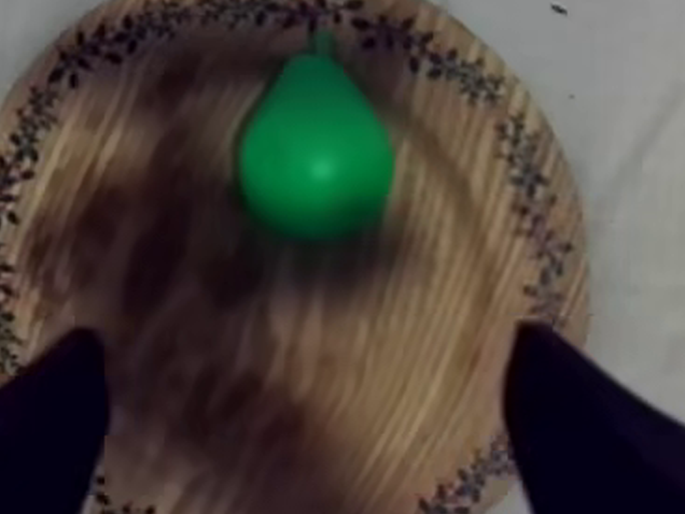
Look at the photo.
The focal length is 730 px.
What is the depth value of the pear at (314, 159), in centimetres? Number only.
27.4

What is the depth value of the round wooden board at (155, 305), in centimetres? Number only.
33.3

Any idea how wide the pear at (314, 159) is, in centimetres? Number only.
6.2

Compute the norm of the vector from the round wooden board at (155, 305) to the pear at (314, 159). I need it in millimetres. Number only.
117

